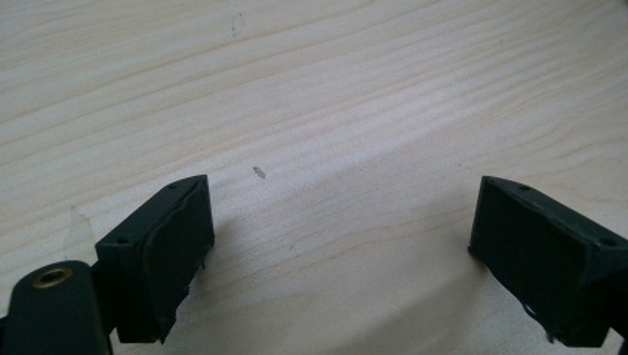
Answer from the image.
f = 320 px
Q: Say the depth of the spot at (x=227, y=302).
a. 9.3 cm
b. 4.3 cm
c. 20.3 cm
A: a
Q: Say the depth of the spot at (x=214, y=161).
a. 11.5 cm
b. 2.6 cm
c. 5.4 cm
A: a
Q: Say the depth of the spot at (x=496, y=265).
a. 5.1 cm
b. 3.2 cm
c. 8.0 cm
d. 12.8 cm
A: c
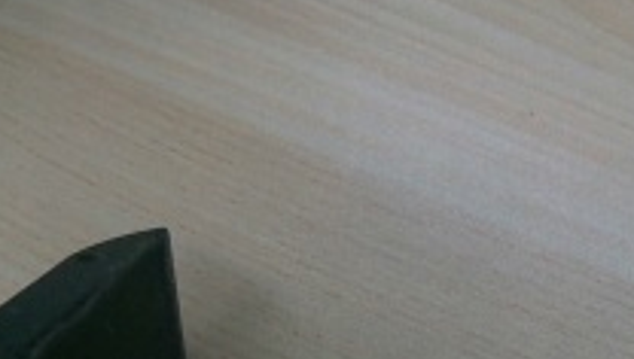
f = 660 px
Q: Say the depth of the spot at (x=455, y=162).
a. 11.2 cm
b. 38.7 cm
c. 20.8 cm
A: a
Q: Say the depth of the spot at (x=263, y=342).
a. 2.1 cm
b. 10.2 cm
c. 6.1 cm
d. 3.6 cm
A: b
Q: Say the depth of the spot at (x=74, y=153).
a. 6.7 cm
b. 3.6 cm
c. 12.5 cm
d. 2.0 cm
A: c
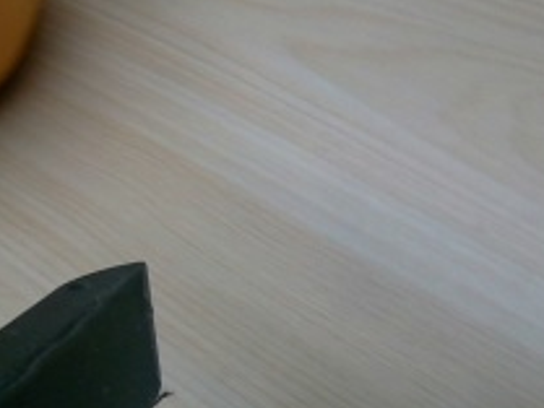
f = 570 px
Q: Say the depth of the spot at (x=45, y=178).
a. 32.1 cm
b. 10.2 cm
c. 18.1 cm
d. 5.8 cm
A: c
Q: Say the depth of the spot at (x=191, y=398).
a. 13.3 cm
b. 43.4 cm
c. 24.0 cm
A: a
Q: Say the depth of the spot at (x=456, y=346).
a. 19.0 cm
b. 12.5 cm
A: b
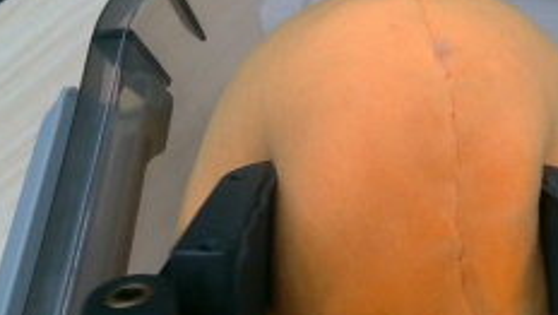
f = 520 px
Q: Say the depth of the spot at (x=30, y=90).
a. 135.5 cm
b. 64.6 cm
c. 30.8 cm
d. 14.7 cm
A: c
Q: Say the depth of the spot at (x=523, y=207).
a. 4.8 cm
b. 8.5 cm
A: b
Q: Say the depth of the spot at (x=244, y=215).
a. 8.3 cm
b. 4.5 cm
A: a
